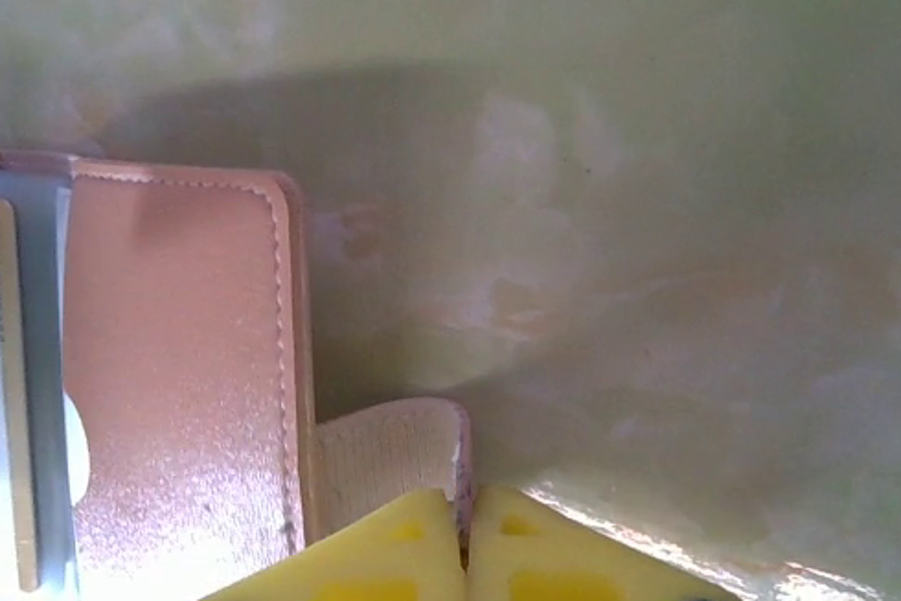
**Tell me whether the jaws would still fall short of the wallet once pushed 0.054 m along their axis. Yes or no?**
no

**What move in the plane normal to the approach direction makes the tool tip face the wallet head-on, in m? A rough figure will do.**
0.06 m left / 0.01 m up

